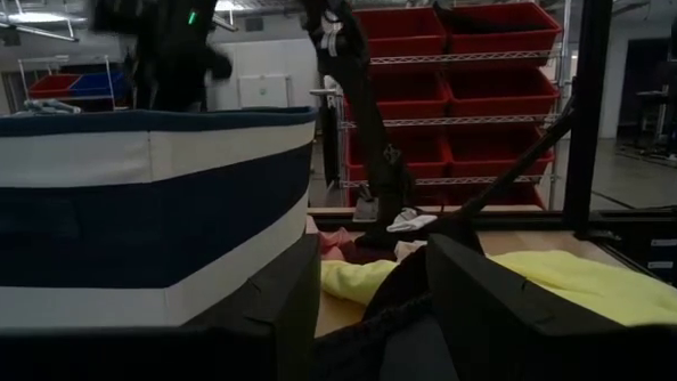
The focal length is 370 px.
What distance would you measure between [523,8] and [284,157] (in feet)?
3.484

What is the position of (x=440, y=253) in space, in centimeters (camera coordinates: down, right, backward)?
(1.6, 2.6, -9.4)

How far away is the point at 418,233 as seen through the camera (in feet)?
2.035

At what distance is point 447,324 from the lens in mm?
92

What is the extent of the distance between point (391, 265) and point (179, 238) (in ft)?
1.077

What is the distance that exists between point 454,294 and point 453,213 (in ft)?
2.329

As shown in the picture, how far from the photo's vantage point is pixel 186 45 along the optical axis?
0.359 meters

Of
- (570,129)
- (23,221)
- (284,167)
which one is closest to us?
(23,221)

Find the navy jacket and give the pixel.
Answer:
(377, 315)

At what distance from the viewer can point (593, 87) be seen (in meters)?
0.637

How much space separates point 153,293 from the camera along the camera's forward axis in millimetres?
160

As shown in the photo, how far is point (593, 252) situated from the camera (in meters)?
0.619

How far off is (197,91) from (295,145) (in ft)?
0.667

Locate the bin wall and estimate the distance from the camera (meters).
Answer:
[128, 220], 0.155 meters

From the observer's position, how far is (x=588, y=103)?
650mm

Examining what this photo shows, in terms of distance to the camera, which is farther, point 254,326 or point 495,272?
point 495,272

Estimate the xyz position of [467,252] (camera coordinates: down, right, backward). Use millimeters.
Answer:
(15, 32, -91)

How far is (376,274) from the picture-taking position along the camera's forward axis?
0.450 m

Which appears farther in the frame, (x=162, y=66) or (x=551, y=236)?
(x=551, y=236)
